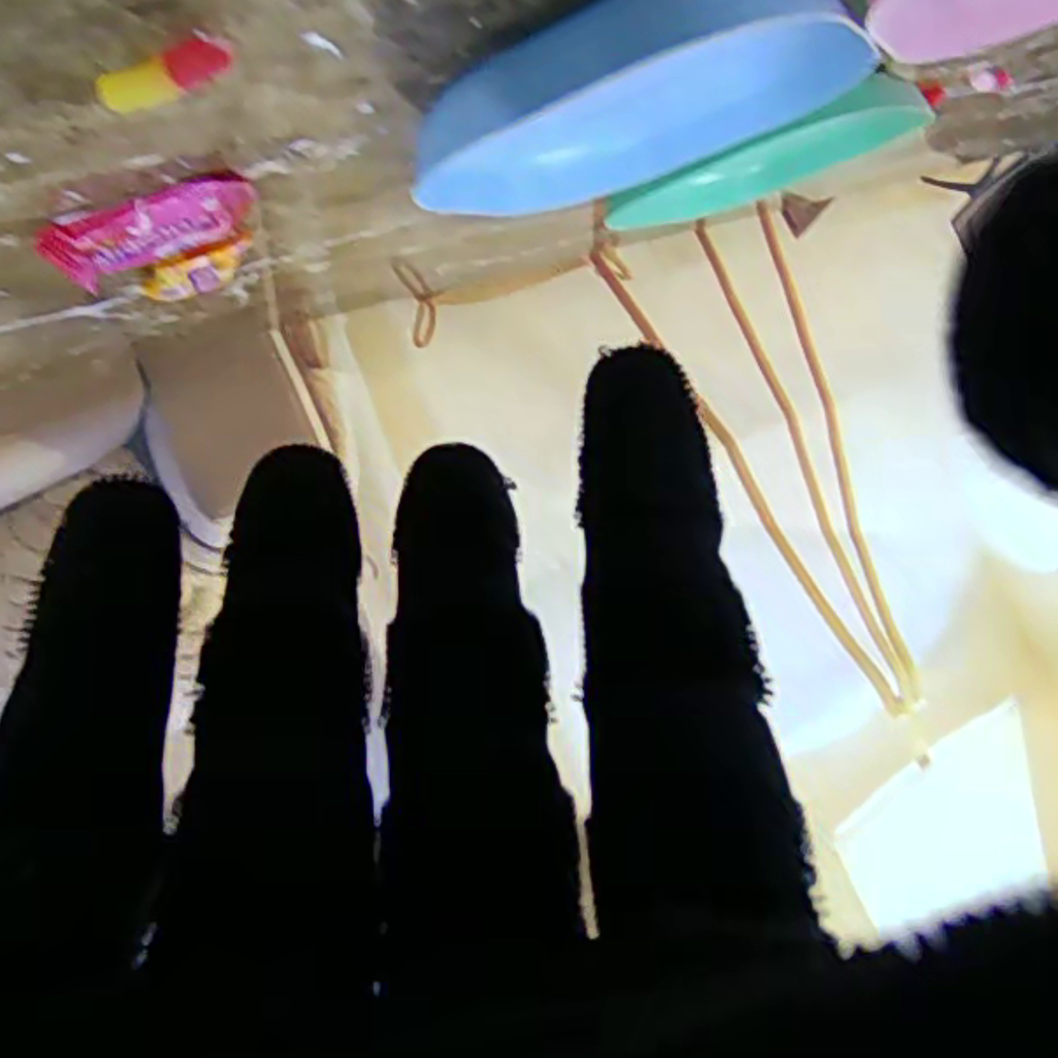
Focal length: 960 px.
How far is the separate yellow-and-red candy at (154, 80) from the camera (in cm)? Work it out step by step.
Real size ≈ 3.1 cm
Opposite edges: (102, 103), (229, 47)
Size in pixels = √((229 − 102)² + (103 − 47)²) = 139 px
Distance = focal length × real size / size in pixels = 960 × 3.1 / 139 = 21.4 cm
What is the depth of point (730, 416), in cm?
70.8
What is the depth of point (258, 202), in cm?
31.3
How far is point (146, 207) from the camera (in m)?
0.27
